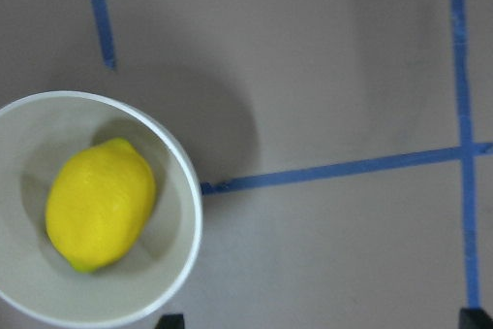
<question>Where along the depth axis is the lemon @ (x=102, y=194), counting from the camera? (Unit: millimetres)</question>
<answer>I'd say 274 mm.</answer>
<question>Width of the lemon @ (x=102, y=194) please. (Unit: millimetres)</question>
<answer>That'd be about 77 mm.</answer>
